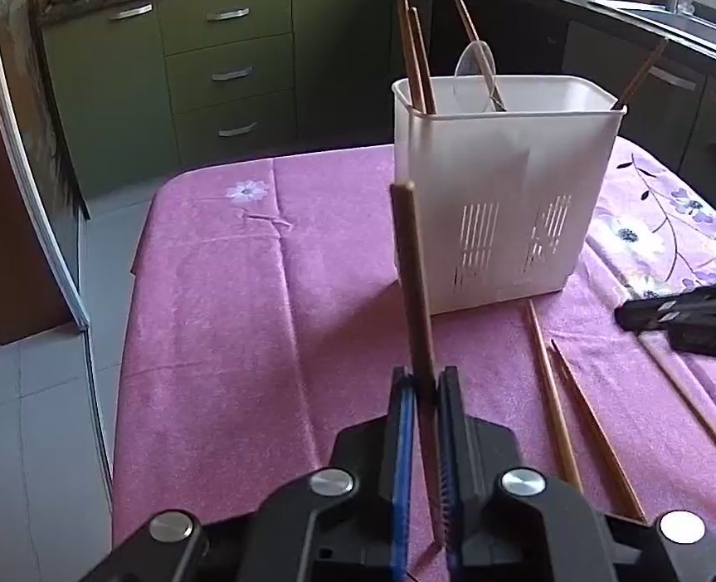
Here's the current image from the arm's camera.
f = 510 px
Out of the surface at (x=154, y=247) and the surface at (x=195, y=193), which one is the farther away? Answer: the surface at (x=195, y=193)
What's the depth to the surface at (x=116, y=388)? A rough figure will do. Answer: roughly 1180 mm
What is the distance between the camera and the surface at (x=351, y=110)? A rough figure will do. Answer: roughly 1954 mm
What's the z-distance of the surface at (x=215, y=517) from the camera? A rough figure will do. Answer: roughly 255 mm
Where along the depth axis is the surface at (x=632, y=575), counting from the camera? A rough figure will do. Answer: roughly 63 mm
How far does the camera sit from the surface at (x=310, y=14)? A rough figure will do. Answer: roughly 1615 mm
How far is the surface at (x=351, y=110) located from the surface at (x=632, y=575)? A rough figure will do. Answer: roughly 2040 mm
